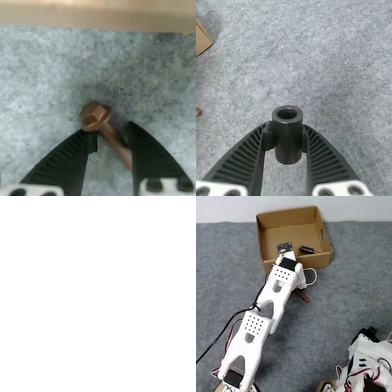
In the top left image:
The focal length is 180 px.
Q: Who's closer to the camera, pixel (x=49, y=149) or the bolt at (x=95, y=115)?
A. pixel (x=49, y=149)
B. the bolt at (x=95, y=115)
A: B
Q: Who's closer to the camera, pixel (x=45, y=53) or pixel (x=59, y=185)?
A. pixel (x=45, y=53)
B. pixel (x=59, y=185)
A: B
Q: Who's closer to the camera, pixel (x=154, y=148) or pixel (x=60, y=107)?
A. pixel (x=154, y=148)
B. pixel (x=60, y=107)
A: A
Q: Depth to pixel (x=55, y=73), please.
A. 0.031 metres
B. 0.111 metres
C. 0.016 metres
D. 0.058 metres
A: B
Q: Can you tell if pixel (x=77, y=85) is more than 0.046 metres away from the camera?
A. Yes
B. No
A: A
